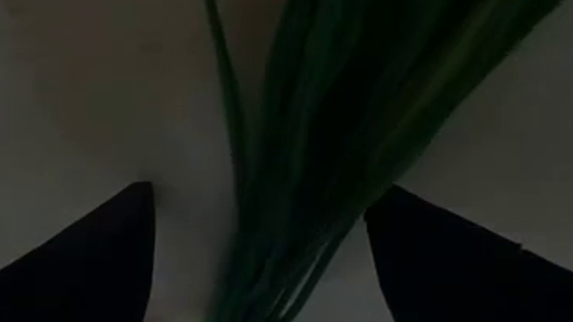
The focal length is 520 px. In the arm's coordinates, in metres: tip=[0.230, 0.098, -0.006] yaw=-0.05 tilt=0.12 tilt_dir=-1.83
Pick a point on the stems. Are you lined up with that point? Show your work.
Stems: pixel (254, 200)
Where the gripper would land: (268, 201)
Gap right in the picture ≈ -0.003 m
Gap up in the picture ≈ 0.004 m
Picture right, in the arm's axes = (cos(yaw), sin(yaw)) = (cos(-0.05), sin(-0.05)) = (0.999, -0.050)
Picture up, in the arm's axes = (-sin(yaw), cos(yaw)) = (0.050, 0.999)
Move = gap right · picture right + gap up · picture up = -0.003 · (0.999, -0.050) + 0.004 · (0.050, 0.999) = (-0.003, 0.004) m
Target = tip + move = (0.230, 0.098) + (-0.003, 0.004) = (0.227, 0.102) m
Distance to move = √((-0.003)² + 0.004²) = 0.005 m
Lined up (within 0.02 m)? 0.005 < 0.02, so yes
